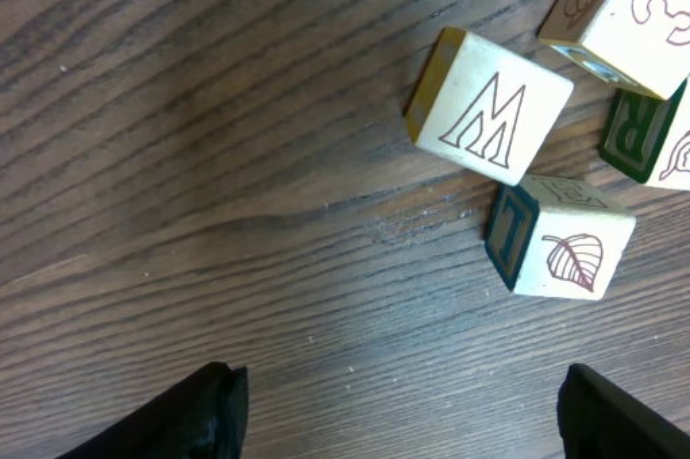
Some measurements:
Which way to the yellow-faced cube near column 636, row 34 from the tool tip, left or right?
Right
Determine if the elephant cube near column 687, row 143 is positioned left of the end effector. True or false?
False
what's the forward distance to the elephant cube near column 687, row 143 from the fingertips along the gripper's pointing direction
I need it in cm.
4.2 cm
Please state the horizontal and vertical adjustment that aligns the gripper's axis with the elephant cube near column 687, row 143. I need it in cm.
Right 8.0 cm and up 4.3 cm
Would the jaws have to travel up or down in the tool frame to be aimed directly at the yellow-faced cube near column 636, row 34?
Up
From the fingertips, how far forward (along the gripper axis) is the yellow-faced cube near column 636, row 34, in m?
0.041 m
